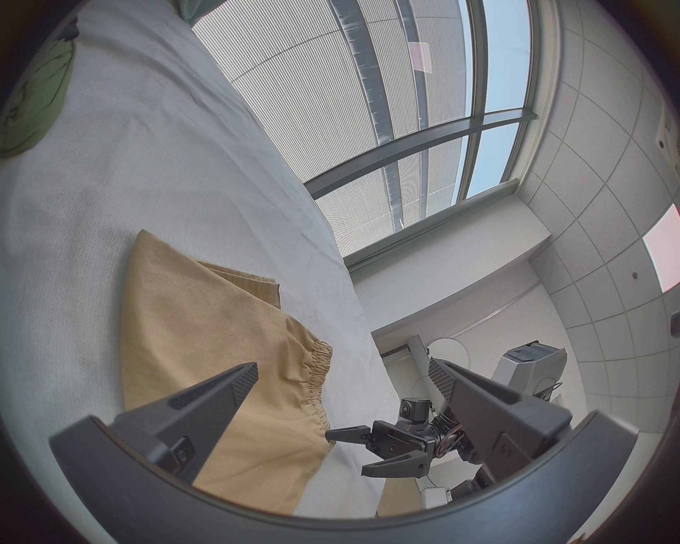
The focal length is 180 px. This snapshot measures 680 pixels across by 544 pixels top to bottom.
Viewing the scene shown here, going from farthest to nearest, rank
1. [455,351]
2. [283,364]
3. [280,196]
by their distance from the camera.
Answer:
[455,351]
[280,196]
[283,364]

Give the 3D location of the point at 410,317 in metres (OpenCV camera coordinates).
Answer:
(0.818, 0.525, 2.020)

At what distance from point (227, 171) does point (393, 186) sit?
4.976 ft

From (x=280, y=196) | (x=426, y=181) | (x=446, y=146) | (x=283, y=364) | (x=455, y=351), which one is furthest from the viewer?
(x=455, y=351)

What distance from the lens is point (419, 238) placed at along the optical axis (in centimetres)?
201.3

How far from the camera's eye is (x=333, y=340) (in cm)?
43.6

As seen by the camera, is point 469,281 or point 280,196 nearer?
point 280,196

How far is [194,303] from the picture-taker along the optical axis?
12.3 centimetres

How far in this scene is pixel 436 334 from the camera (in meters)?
2.304

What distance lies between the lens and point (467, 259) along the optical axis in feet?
5.950

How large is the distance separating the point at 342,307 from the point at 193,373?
0.598 m

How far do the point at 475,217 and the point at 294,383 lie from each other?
254.0 centimetres

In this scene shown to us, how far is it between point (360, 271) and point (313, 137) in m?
1.482

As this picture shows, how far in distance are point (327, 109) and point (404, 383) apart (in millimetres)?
3020

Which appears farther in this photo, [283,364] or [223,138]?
[223,138]

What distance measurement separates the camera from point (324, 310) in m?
0.486

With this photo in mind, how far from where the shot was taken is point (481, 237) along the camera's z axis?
1.815 meters

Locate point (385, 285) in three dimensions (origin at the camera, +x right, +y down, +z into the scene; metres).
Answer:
(0.511, 0.143, 2.036)

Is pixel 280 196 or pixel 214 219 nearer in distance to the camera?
pixel 214 219

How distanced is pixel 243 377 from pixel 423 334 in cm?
270.2

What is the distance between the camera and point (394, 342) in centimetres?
240.4

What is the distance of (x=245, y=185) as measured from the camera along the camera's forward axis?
349 millimetres

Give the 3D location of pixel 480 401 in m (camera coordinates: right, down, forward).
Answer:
(0.048, 0.044, 0.045)
